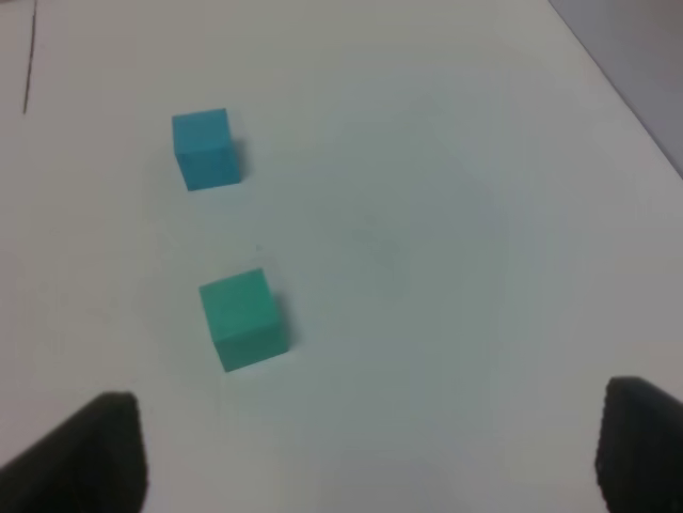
**Which horizontal way, in image terms, does the teal-green cube located at (243, 319) need to be moved to align with the gripper?**
right

**From the camera's perspective, does the blue cube located at (205, 148) sit right or left of the hand?**
left

**which way does the blue cube located at (205, 148) move in the image to get to the teal-green cube located at (243, 319), up or down?**
down

**With a forward move of 18 inches, do the fingertips end up beyond where they'd be level with the blue cube located at (205, 148)? True or false?**
True

